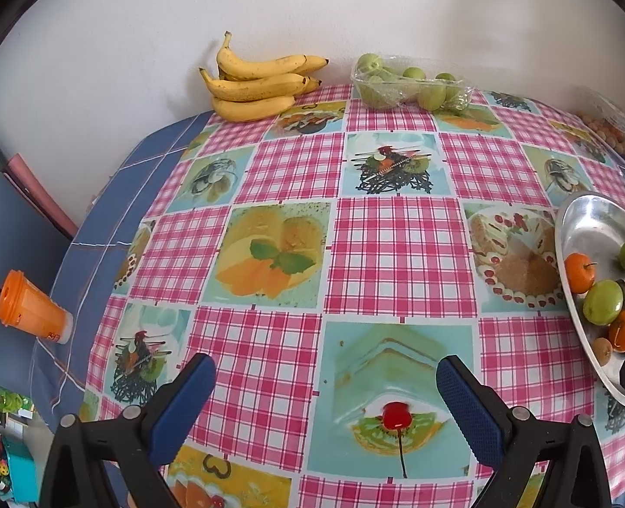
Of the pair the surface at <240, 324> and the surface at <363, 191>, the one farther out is the surface at <363, 191>.
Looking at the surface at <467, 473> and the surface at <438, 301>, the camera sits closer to the surface at <467, 473>.
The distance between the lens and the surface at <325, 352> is 0.186 m.
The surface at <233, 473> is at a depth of 0.144 m.
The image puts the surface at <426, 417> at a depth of 0.142 m.
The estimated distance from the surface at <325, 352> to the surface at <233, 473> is 0.123 m.
